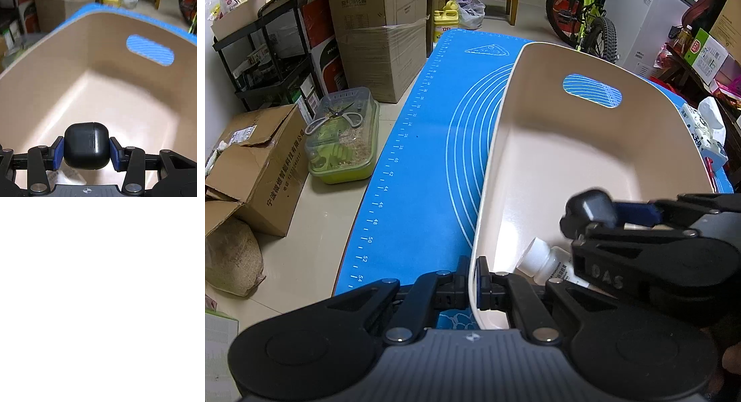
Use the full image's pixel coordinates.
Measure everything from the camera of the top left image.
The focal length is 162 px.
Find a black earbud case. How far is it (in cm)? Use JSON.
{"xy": [86, 145], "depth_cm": 12.5}
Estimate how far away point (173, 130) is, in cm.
23.1
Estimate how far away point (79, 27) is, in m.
0.209
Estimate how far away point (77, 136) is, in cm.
13.0
